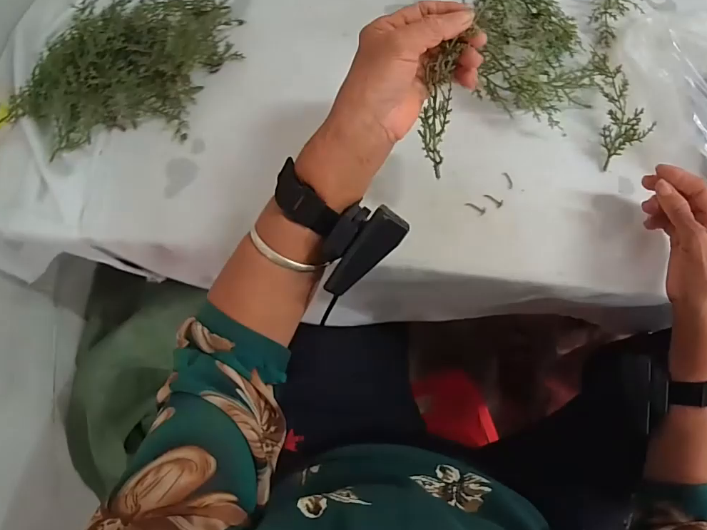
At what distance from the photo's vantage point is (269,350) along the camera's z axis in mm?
336

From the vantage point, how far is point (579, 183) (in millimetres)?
375

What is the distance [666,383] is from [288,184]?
345mm

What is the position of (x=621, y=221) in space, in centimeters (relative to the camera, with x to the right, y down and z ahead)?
(25.3, -4.5, 36.2)

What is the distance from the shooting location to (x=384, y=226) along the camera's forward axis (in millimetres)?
300

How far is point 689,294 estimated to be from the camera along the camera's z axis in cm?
27.3

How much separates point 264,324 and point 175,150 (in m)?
0.247

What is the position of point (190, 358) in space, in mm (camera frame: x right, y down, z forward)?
(-124, 67, 306)

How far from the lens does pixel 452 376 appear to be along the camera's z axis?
2.908 ft

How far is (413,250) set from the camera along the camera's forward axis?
1.299 ft

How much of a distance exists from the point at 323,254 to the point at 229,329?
0.093 meters

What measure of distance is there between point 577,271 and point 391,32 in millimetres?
265

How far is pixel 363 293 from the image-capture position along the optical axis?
0.518m

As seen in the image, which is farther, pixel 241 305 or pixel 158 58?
pixel 158 58

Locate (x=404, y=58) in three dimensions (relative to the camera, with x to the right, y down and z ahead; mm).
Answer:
(27, -133, 260)

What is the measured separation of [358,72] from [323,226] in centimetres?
10.9

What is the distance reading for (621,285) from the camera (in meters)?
0.356

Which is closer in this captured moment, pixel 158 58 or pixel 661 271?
pixel 661 271

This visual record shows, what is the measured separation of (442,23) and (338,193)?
0.138 metres

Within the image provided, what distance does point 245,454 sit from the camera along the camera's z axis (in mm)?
268
